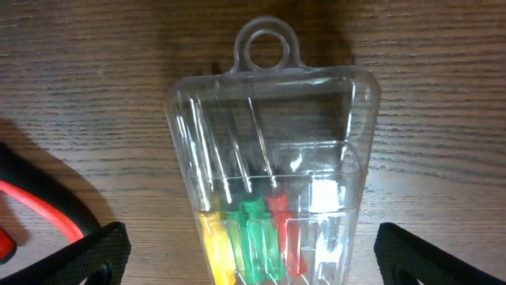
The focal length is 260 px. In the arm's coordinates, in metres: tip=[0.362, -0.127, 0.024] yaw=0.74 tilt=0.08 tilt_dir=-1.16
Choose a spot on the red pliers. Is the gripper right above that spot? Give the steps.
Red pliers: at (27, 184)
Spot straight below the gripper: (251, 198)
Offset right in the picture ≈ -0.108 m
Offset up in the picture ≈ -0.001 m
Picture right, in the arm's axes = (cos(yaw), sin(yaw)) = (cos(0.74), sin(0.74)) = (0.738, 0.674)
Picture up, in the arm's axes = (-sin(yaw), cos(yaw)) = (-0.674, 0.738)
Move = offset right × picture right + offset up × picture up = -0.108 × (0.738, 0.674) + (-0.001) × (-0.674, 0.738) = (-0.079, -0.074) m
Target = tip + move = (0.362, -0.127) + (-0.079, -0.074) = (0.283, -0.201) m
Distance to move = √((-0.079)² + (-0.074)²) = 0.108 m
Lined up (within 0.02 m)? 0.108 ≥ 0.02, so no
